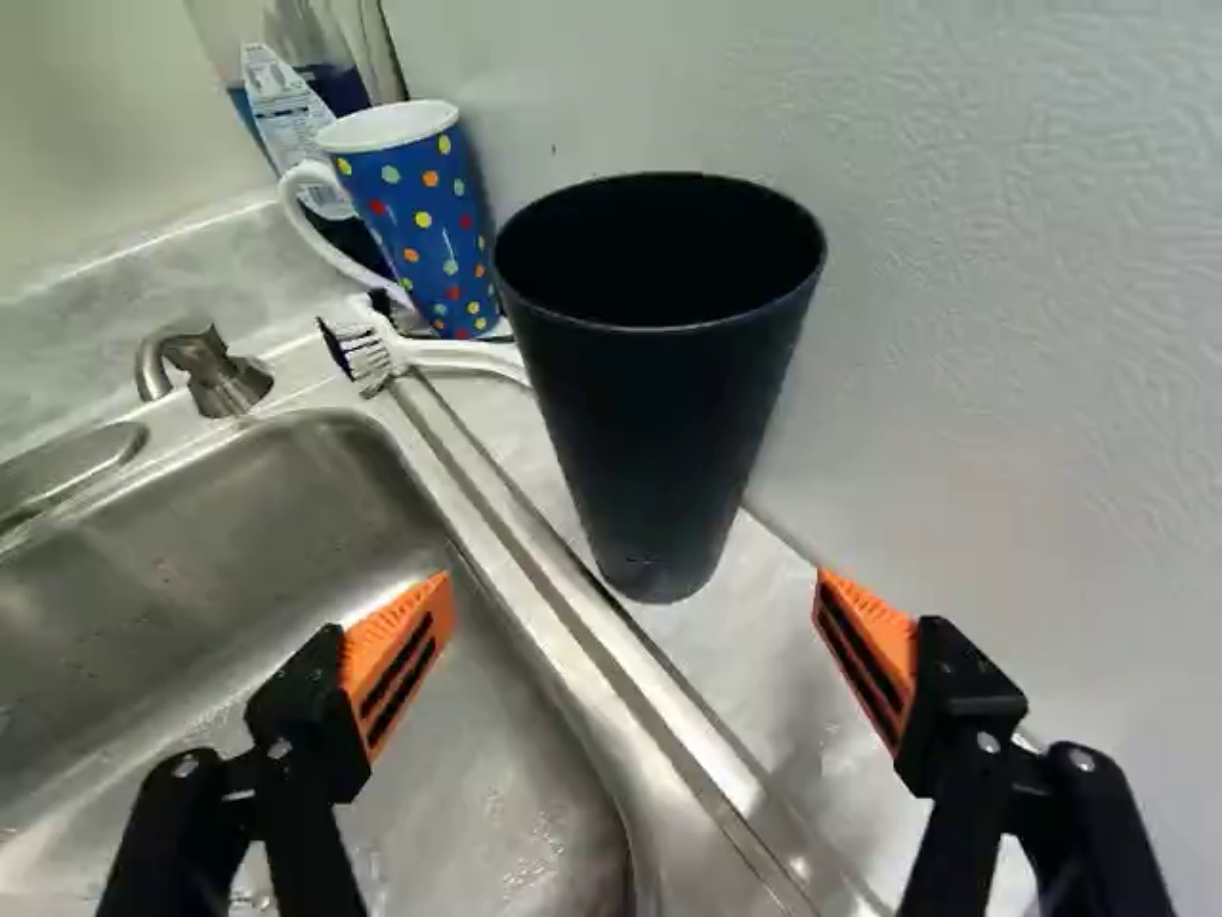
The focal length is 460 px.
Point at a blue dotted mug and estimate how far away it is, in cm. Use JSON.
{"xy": [401, 157], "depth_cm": 26.8}
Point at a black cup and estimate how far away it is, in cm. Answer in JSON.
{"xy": [655, 287], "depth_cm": 17.2}
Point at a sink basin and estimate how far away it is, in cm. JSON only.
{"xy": [155, 600], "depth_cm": 34.0}
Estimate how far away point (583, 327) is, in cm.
10.0
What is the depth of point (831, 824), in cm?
17.9
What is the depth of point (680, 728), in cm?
20.1
